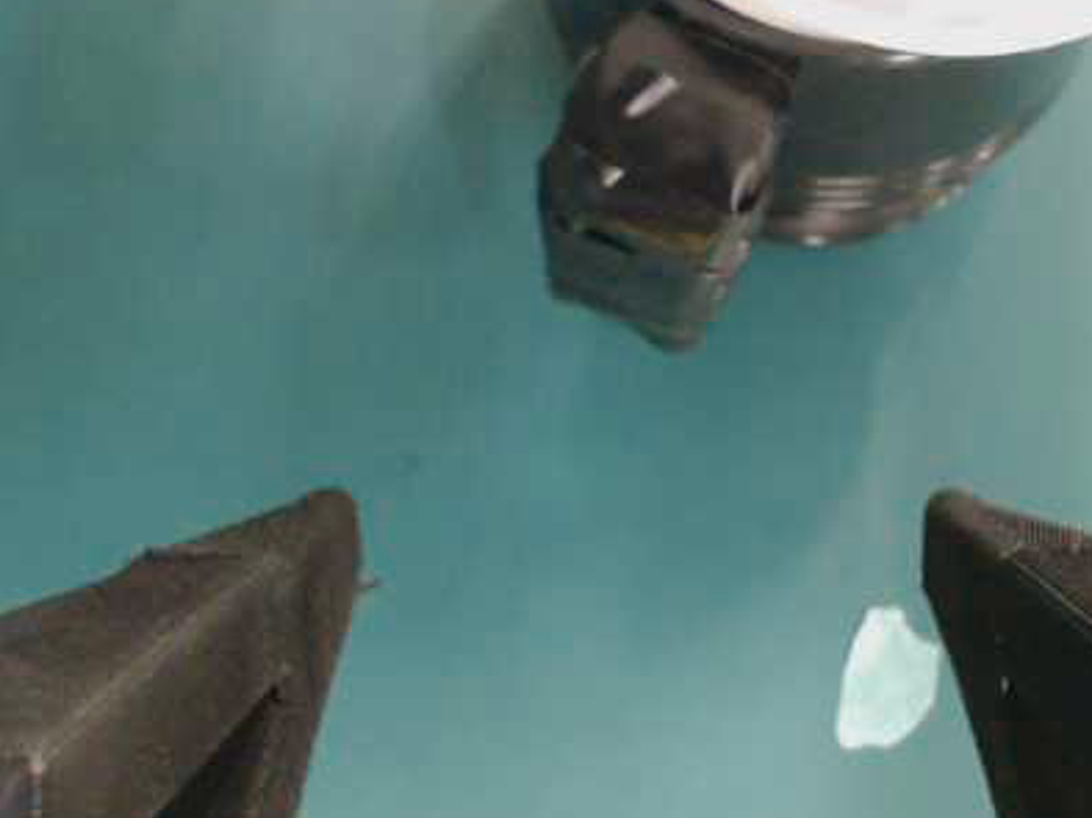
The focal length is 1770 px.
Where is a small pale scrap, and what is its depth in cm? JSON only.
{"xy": [888, 675], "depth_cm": 23.2}
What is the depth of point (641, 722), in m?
0.23
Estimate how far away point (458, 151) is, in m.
0.25
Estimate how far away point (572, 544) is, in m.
0.23
